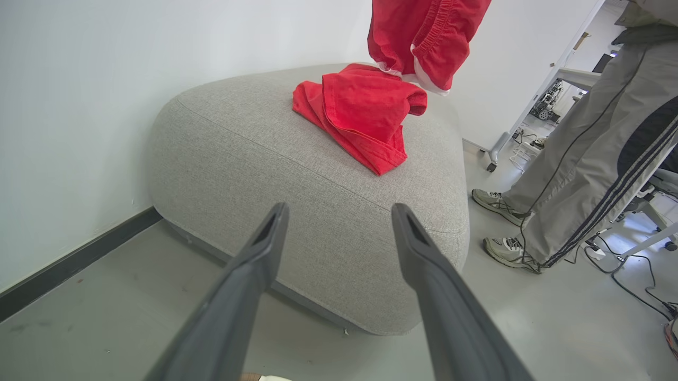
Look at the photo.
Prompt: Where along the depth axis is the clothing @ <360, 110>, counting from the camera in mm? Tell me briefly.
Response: The clothing @ <360, 110> is at a depth of 390 mm.

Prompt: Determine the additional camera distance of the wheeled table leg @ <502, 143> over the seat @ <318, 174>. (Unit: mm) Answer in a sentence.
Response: The depth of the wheeled table leg @ <502, 143> minus the depth of the seat @ <318, 174> comes out to 1644 mm.

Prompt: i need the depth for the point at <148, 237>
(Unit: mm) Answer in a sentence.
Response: In camera coordinates, the point at <148, 237> has a depth of 553 mm.

